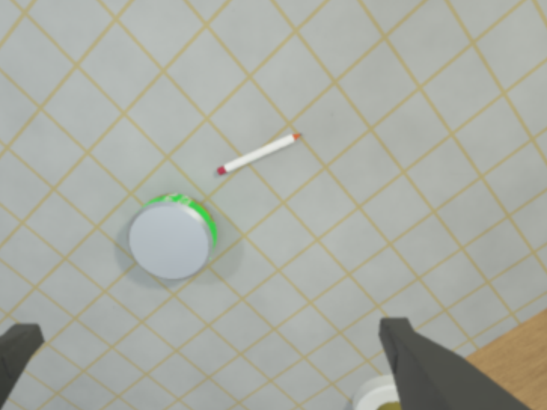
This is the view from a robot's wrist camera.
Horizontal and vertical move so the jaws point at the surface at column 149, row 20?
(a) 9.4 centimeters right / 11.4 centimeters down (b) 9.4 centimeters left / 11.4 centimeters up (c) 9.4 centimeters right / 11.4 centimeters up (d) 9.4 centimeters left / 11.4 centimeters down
(b)
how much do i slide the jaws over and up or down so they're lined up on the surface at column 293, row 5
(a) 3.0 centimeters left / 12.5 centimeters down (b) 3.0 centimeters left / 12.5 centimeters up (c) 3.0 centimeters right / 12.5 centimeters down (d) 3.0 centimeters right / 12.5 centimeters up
(d)
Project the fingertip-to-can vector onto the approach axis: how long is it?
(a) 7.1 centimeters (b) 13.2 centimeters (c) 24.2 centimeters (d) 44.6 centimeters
(c)
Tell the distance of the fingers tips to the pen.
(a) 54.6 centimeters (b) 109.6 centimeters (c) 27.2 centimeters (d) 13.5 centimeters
(c)
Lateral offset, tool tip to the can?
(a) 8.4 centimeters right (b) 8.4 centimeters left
(b)
